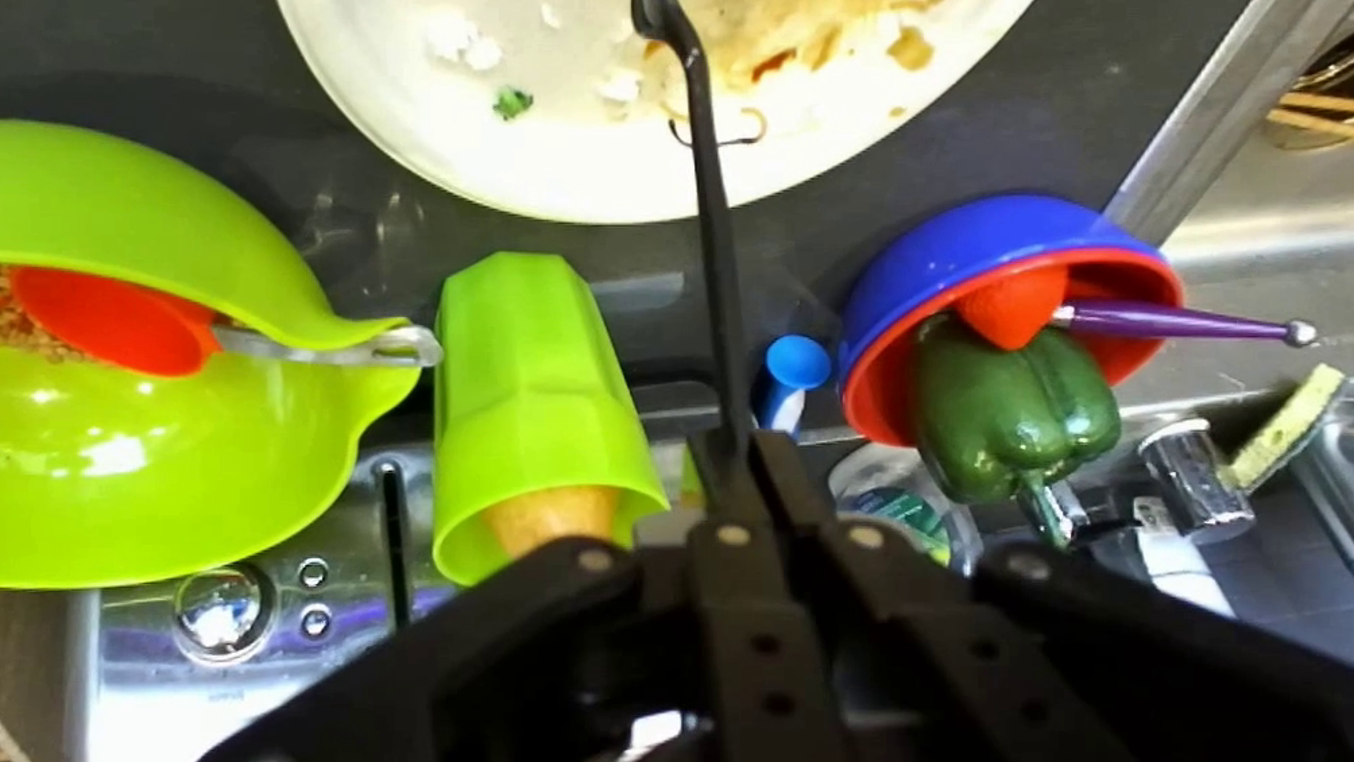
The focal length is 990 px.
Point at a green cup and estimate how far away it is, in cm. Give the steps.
Pixel: (541, 432)
Edge pixels: (434, 432), (624, 382)
Apparent span = √((624 − 434)² + (432 − 382)²) = 196 px
Actual span ≈ 7.1 cm
Distance from the camera = focal length × actual span ÷ apparent span = 990 × 7.1 ÷ 196 = 35.9 cm
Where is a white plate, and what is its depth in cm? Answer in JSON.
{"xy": [571, 165], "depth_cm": 33.5}
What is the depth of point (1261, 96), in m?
0.379
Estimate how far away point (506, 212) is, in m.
0.366
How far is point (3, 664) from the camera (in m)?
0.421
